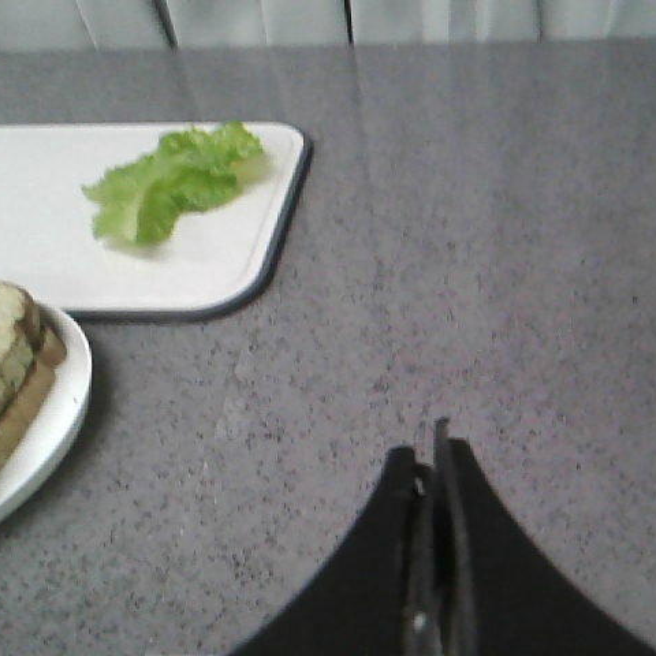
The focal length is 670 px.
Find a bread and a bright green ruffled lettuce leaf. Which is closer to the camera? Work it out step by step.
Bread: at (22, 349), depth ≈ 35.8 cm
Bright green ruffled lettuce leaf: at (190, 174), depth ≈ 49.1 cm
Comparison: 35.8 < 49.1
Answer: bread
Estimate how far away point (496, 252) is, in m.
0.451
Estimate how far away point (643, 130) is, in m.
0.562
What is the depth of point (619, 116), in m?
0.581
